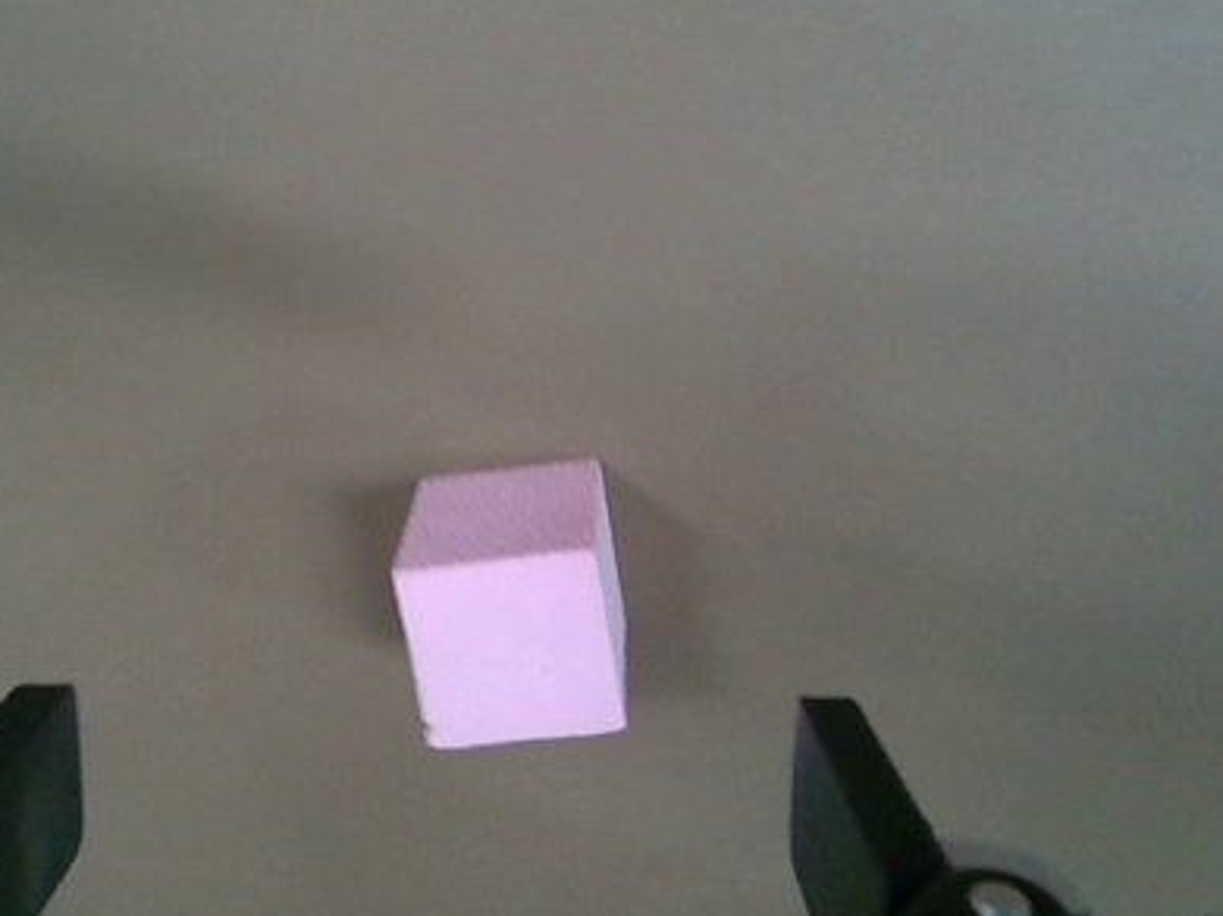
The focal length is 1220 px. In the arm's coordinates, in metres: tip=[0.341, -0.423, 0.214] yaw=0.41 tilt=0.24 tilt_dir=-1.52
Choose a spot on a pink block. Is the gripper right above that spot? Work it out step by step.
Pink block: pixel (509, 591)
Going straight down, the gripper lands at: (539, 279)
Error right in the picture ≈ -0.007 m
Error up in the picture ≈ -0.073 m
Picture right, in the arm's axes = (cos(yaw), sin(yaw)) = (cos(0.41), sin(0.41)) = (0.917, 0.399)
Picture up, in the arm's axes = (-sin(yaw), cos(yaw)) = (-0.399, 0.917)
Move = error right × picture right + error up × picture up = -0.007 × (0.917, 0.399) + (-0.073) × (-0.399, 0.917) = (0.023, -0.070) m
Goal = tip + move = (0.341, -0.423) + (0.023, -0.070) = (0.364, -0.493) m
Length of the move = √(0.023² + (-0.070)²) = 0.074 m
Lined up (within 0.02 m)? 0.074 ≥ 0.02, so no
